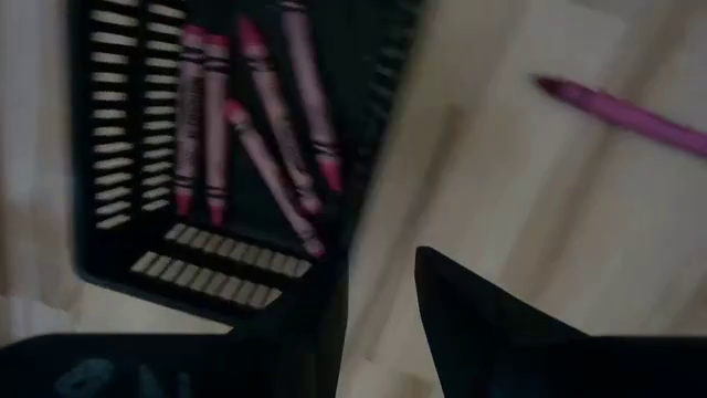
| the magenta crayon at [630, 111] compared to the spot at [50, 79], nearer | The magenta crayon at [630, 111] |
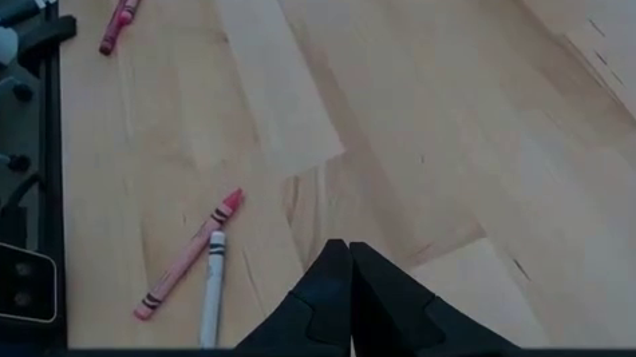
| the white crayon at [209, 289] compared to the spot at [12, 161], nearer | The white crayon at [209, 289] |
